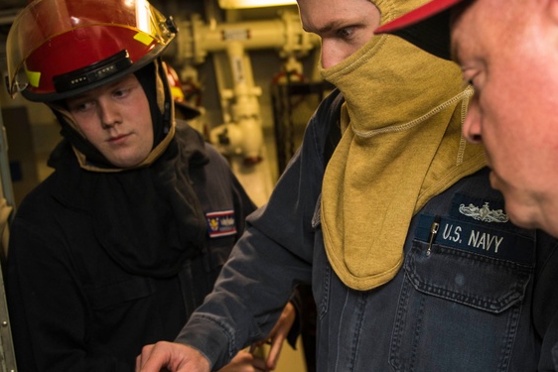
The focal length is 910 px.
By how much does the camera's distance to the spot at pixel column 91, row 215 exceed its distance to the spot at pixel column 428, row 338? Around 0.49m.
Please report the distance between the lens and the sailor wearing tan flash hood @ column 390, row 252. Around 1.06m.
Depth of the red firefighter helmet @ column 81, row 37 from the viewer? Around 1.47m.
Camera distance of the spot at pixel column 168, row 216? Around 1.58m.
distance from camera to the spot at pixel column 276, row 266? Around 1.35m.
